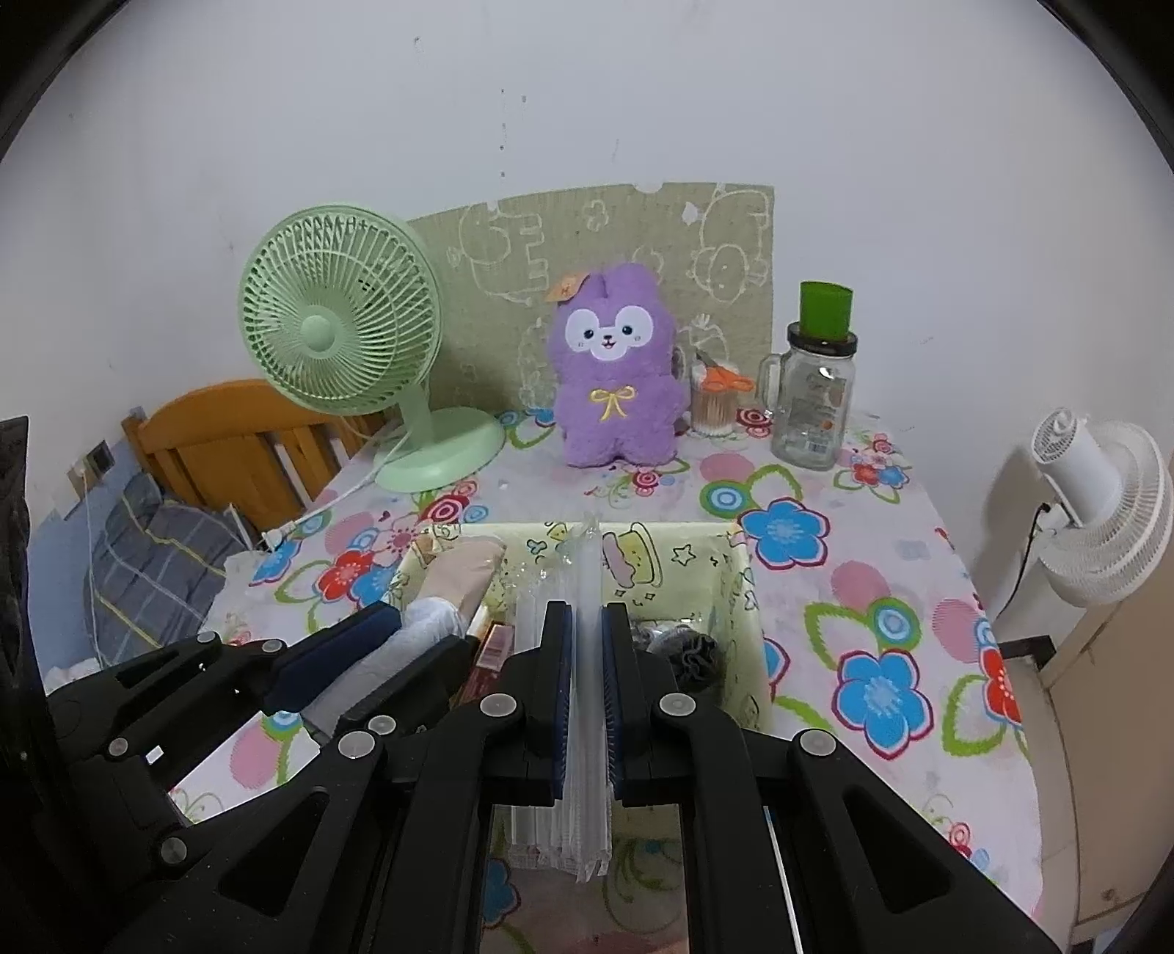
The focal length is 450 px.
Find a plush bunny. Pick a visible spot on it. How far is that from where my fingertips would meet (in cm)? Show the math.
Where the fingertips would meet: pixel (587, 626), depth ≈ 12.9 cm
Plush bunny: pixel (621, 398), depth ≈ 43.7 cm
Forward = object depth - fingertip depth = 43.7 - 12.9 = 30.8 cm
Right of the fingertips ≈ 3.6 cm
Down from the fingertips ≈ -13.8 cm
Straight-line distance = sqrt(forward^2 + right^2 + down^2) = sqrt(30.8^2 + 3.6^2 + (-13.8)^2) = 33.9 cm
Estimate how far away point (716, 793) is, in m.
0.056
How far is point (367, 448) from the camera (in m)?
0.585
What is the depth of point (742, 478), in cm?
43.2
